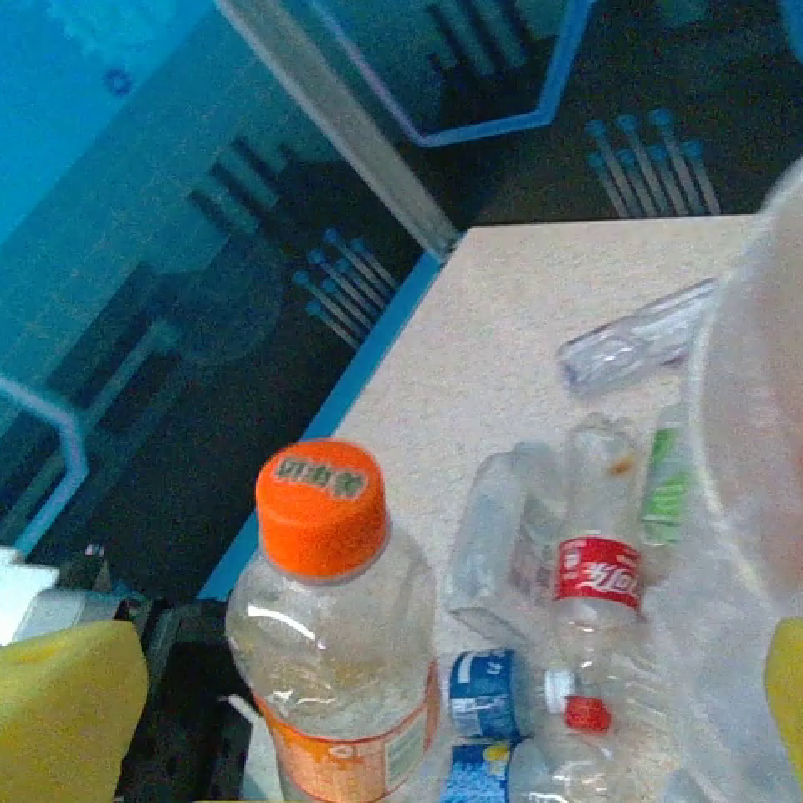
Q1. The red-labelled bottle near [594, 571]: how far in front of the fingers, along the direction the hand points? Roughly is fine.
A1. About 30 centimeters.

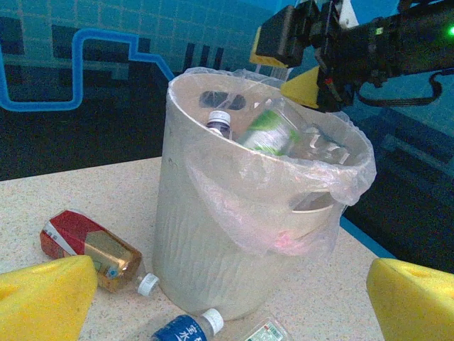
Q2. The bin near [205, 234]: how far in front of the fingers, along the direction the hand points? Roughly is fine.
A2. About 18 centimeters.

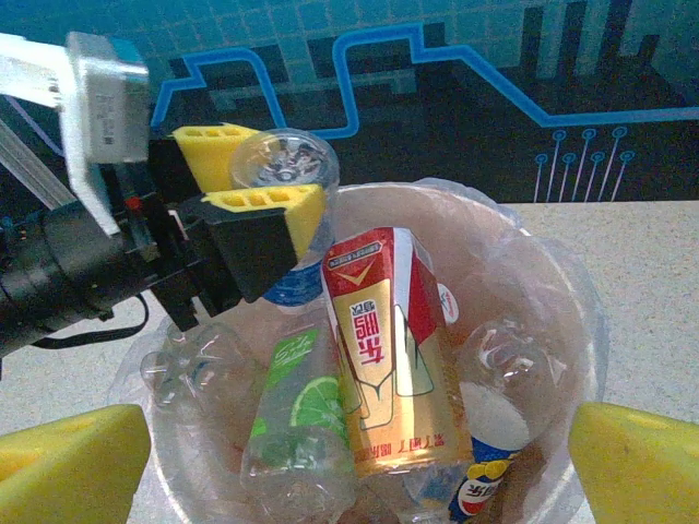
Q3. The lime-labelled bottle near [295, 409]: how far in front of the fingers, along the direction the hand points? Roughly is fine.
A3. About 11 centimeters.

